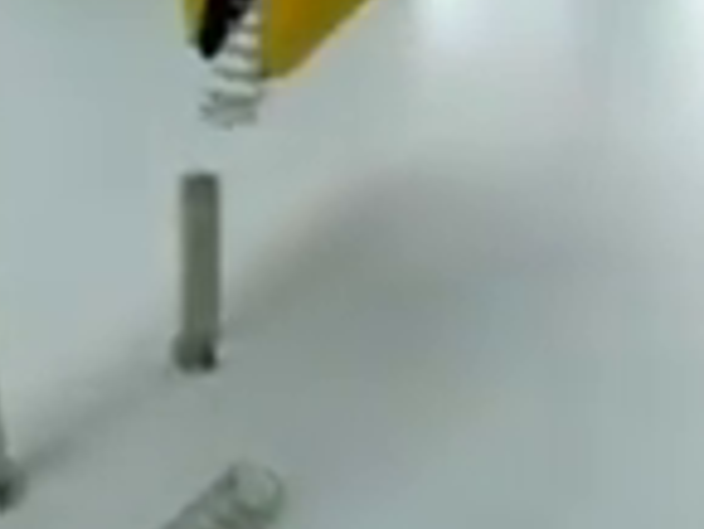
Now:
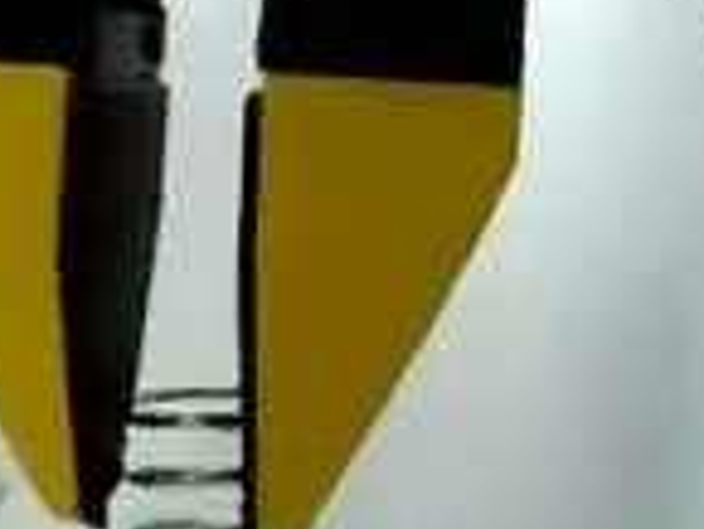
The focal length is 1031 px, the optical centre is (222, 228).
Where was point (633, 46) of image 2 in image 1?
out of view
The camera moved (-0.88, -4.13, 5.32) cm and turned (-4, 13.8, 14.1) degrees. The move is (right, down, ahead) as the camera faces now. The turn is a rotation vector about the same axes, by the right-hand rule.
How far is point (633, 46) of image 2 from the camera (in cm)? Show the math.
In image 1: out of view, so can't triangulate
Depth ≈ 46.8 cm
